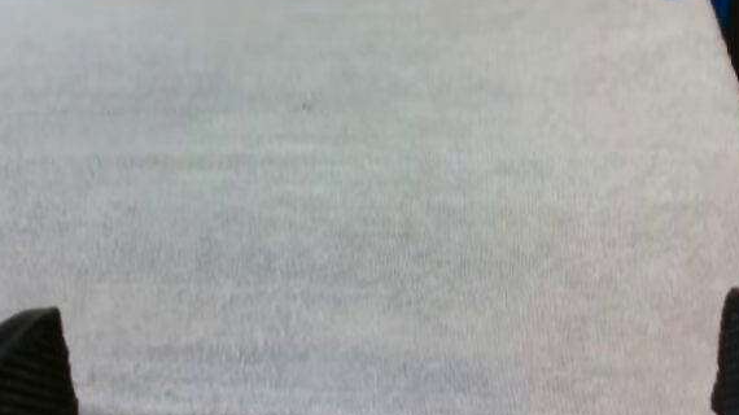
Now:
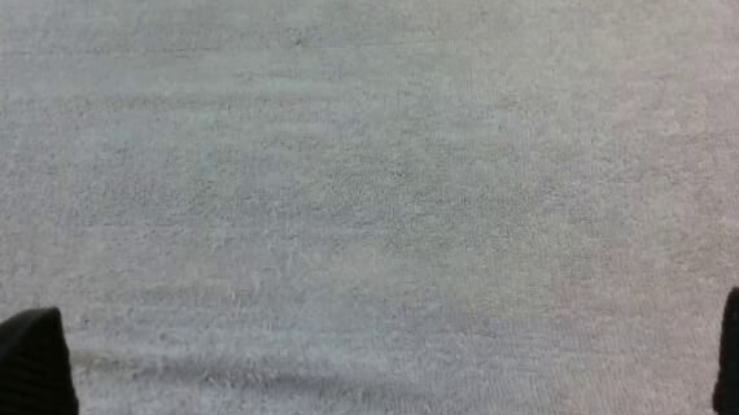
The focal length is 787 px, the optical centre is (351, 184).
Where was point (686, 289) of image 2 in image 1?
[679, 353]
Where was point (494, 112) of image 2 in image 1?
[492, 176]
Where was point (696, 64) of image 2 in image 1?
[687, 133]
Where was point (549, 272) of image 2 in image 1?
[546, 335]
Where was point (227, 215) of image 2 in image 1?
[233, 274]
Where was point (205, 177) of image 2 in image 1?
[212, 236]
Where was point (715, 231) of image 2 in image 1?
[706, 296]
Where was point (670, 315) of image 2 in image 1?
[664, 379]
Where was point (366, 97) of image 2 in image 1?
[368, 161]
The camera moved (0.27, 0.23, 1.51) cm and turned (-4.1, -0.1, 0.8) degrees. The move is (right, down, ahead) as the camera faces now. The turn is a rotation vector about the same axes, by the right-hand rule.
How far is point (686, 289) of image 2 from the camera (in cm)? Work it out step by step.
Same point in image 1: (679, 353)
Lens distortion: small
Corrected for the turn = (679, 353) rotated by (4.1, 0.1, -0.8) degrees = (678, 290)
Parallax in x = 678 - 686 = -8 px, too small to triangulate
Estimated depth ≈ 37.7 cm
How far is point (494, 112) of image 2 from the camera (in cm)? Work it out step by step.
Same point in image 1: (492, 176)
Lens distortion: small
Corrected for the turn = (492, 176) rotated by (4.1, 0.1, -0.8) degrees = (493, 118)
Parallax in y = 118 - 112 = 6 px, too small to triangulate
Estimated depth ≈ 47.8 cm
